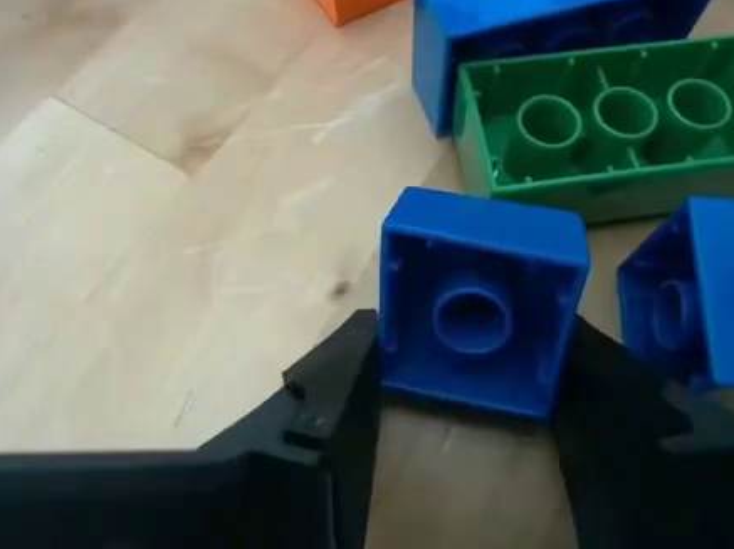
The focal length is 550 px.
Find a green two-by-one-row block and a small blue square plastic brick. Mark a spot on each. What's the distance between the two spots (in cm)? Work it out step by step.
Green two-by-one-row block: at (602, 131), depth ~ 10.9 cm
Small blue square plastic brick: at (486, 257), depth ~ 9.1 cm
Difference in the image plane ~ 3.6 cm
Depth difference = 10.9 - 9.1 = 1.8 cm
Distance = sqrt(difference in the image plane**2 + depth difference**2) = sqrt(3.6**2 + 1.8**2) = 4.0 cm
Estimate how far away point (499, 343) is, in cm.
9.1
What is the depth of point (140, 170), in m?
0.13
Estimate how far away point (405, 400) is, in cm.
10.9
